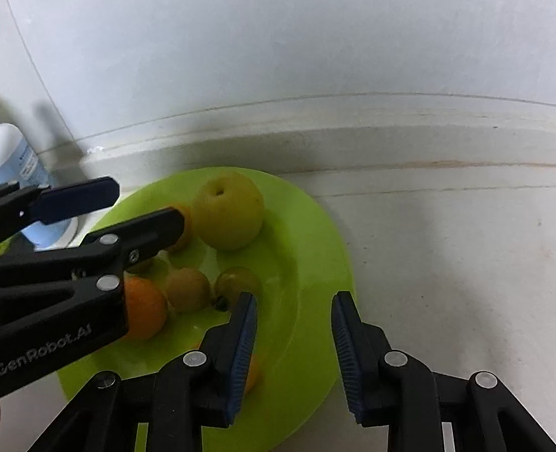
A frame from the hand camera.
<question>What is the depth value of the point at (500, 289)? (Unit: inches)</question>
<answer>6.5</answer>
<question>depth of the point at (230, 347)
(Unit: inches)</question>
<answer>3.3</answer>
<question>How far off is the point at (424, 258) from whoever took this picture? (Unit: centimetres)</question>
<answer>19.1</answer>
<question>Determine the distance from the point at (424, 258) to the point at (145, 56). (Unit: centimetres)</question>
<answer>24.9</answer>
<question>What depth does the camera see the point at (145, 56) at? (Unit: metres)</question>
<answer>0.192</answer>
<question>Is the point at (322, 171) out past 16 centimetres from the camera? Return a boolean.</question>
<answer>True</answer>
